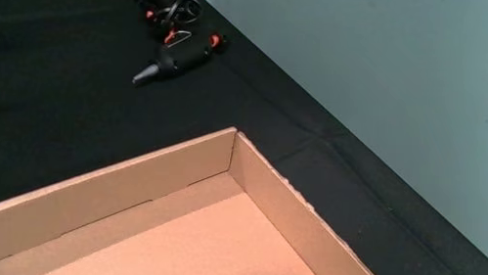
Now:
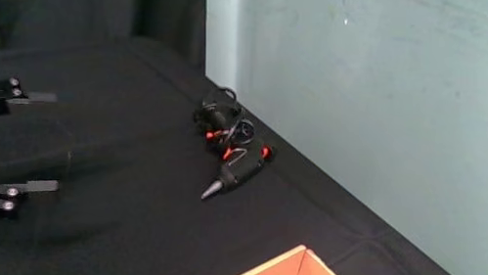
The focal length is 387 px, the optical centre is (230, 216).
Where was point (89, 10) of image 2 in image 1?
out of view
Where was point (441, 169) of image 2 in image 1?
[416, 88]
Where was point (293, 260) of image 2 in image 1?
[223, 145]
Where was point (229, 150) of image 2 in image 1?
[172, 33]
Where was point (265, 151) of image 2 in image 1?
[215, 39]
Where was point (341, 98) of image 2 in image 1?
[319, 7]
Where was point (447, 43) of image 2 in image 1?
out of view
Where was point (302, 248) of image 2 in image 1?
[232, 129]
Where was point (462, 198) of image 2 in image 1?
[434, 120]
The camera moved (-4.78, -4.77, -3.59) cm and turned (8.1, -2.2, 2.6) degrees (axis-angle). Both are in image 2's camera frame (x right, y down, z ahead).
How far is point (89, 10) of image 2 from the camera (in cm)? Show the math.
Match in image 1: out of view, so can't triangulate
Depth ~ 70.0 cm
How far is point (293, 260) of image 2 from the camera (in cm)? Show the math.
Match in image 1: (223, 145)
Lens distortion: small
Without the rotation = (223, 145) rotated by (-8.1, 2.2, -2.6) degrees = (236, 201)
Shift in y = 201 - 260 = -59 px
Pixels from centre = 201 - 216 = -15 px
Depth = (focal length * move down - pixels from centre * move ahead) / shift = (387 * (-4.77) - (-15) * (-3.59)) / (-59) = (-1845.99 - 53.85) / (-59) = -1899.84 / (-59) = 32.2 cm
